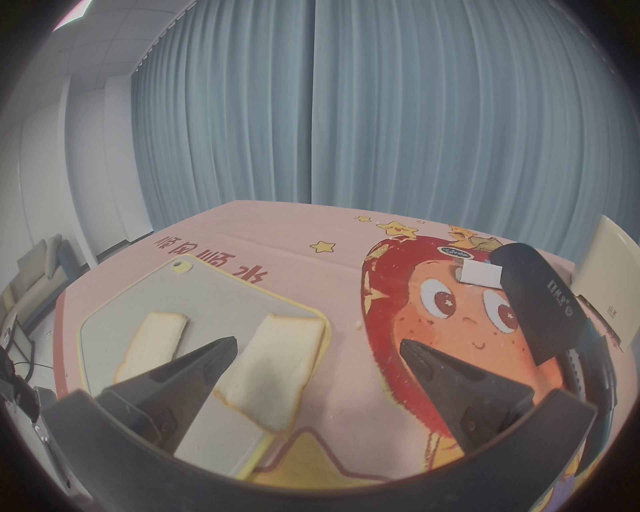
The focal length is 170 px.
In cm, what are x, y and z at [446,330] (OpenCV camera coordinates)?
(11.0, 6.5, 12.3)

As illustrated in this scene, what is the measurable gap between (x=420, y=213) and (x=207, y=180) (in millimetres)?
1589

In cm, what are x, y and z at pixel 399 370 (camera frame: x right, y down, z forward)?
(5.5, 7.9, 10.0)

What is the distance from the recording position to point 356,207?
91.3cm

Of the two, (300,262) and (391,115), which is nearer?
(300,262)

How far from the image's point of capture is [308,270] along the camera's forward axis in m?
0.204

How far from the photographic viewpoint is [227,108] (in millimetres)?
869

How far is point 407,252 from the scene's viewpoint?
23.9 centimetres

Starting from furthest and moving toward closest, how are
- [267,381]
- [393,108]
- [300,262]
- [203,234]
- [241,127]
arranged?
[241,127] > [393,108] > [203,234] > [300,262] > [267,381]

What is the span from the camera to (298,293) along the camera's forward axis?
0.554 feet

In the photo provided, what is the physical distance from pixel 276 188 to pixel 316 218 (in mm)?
789

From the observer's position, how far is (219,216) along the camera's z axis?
1.319ft

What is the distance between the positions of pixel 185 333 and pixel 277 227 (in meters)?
0.242

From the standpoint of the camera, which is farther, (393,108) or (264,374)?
(393,108)

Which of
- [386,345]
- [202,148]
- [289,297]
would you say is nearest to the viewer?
[386,345]

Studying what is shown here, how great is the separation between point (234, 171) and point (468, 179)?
1.436 m

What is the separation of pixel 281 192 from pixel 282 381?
1.078 m

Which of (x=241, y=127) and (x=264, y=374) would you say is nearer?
(x=264, y=374)

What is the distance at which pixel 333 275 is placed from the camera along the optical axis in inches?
7.69

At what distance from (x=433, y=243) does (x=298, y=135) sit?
2.877 ft

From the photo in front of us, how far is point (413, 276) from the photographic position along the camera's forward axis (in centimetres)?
19.0

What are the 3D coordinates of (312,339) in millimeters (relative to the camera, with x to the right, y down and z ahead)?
(-5, 63, 123)

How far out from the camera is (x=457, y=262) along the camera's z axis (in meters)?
0.211
